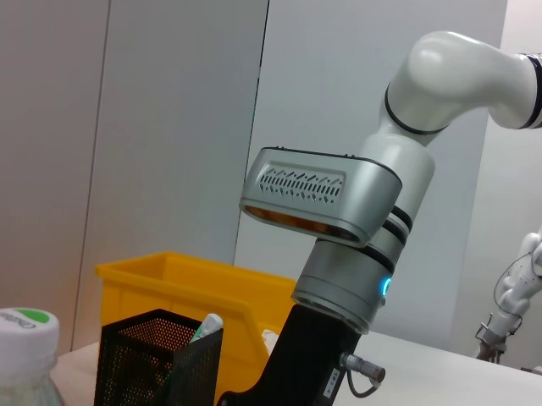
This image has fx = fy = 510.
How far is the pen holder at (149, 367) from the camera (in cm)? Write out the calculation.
True span ≈ 9.6 cm
Opposite edges: (99, 357), (219, 357)
Span in the image = 219 - 99 = 120 px
Distance from the camera = focal length * true span / span in the image = 510 * 9.6 / 120 = 40.8 cm
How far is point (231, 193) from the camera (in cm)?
93.8
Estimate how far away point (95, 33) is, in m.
0.57
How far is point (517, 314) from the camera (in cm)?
185.5
